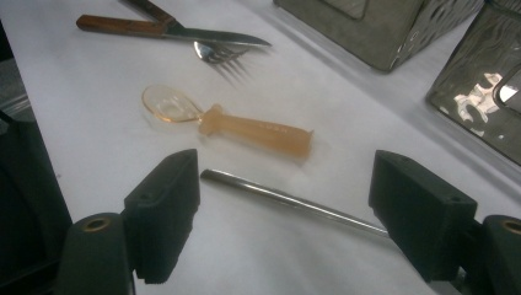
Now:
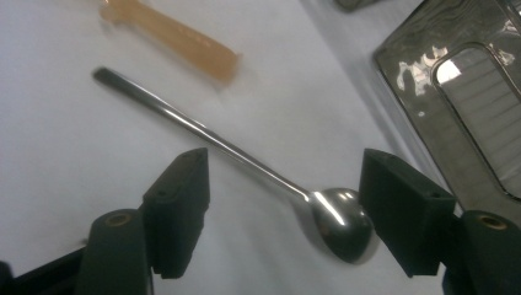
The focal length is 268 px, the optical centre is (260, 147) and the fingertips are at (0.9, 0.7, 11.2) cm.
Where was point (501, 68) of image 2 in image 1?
out of view
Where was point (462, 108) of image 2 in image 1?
out of view
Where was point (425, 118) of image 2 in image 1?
[507, 140]
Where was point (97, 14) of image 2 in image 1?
[196, 131]
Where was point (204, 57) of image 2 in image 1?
[284, 141]
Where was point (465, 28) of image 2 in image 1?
[508, 53]
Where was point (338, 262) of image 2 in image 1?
out of view
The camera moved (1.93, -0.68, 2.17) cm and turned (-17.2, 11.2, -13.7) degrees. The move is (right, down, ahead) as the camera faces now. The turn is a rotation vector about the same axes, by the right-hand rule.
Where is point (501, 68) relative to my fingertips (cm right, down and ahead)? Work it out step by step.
In image 1: out of view, so can't triangulate
Depth by eye ≈ 12.1 cm
Right of the camera = (x − centre x) × depth / focal length = (501 − 260) × 12.1 / 268 = 10.9 cm
Down from the camera = (y − centre y) × depth / focal length = (68 − 147) × 12.1 / 268 = -3.6 cm
From the fingertips = (right, down, depth) − fingertips = (10.9, -3.6, 12.1) − (0.9, 0.7, 11.2) = (10.0, -4.3, 0.9) cm
Between the fingers? no
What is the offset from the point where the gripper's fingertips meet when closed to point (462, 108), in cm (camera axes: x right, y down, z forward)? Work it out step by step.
In image 1: out of view, so can't triangulate
Depth by eye ≈ 14.4 cm
Right of the camera = (x − centre x) × depth / focal length = (462 − 260) × 14.4 / 268 = 10.9 cm
Down from the camera = (y − centre y) × depth / focal length = (108 − 147) × 14.4 / 268 = -2.1 cm
From the fingertips = (right, down, depth) − fingertips = (10.9, -2.1, 14.4) − (0.9, 0.7, 11.2) = (10.0, -2.8, 3.2) cm
Between the fingers? no
